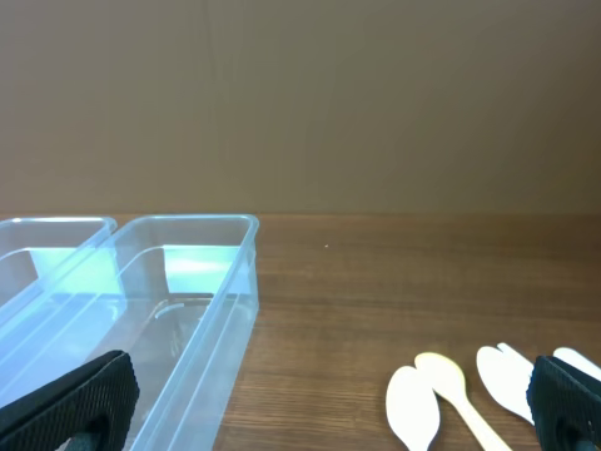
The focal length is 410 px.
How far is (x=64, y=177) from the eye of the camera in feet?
2.247

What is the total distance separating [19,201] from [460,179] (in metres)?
0.724

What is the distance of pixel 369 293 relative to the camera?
43.2cm

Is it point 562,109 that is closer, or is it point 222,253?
point 222,253

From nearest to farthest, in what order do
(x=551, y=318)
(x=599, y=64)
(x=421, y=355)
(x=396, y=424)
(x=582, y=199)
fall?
(x=396, y=424) → (x=421, y=355) → (x=551, y=318) → (x=599, y=64) → (x=582, y=199)

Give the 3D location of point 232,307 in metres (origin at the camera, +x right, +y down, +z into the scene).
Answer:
(-0.053, 0.065, 0.325)

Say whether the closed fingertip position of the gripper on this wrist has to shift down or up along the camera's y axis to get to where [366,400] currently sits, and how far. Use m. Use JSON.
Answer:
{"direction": "down", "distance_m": 0.099}

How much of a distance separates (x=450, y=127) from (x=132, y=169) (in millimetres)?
484

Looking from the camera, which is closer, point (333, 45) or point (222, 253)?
point (222, 253)

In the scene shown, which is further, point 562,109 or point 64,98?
point 64,98

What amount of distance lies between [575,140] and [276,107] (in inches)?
16.20

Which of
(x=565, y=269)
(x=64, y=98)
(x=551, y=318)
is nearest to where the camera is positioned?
(x=551, y=318)

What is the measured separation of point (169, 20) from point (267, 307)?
0.396m

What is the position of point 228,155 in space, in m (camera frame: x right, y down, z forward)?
(-0.106, -0.104, 0.618)

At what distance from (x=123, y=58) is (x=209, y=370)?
1.577 ft

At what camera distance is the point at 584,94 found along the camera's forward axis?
49.2 cm

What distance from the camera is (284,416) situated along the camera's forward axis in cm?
30.1

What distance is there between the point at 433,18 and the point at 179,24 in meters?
0.326

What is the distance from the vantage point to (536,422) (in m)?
0.088

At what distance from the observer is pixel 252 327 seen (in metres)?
0.395

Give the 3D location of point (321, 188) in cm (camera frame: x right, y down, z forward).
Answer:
(3.2, -5.6, 61.6)

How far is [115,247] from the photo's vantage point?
39.0 centimetres

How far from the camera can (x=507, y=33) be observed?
1.563 feet

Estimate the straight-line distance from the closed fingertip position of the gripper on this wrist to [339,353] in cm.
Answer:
27.2

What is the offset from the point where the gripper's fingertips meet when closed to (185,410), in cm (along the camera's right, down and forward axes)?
(-7.2, 7.0, 14.0)

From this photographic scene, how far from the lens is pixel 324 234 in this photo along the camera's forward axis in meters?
0.564

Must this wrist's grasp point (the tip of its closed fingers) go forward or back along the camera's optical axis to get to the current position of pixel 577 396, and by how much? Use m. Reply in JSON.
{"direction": "back", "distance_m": 0.022}
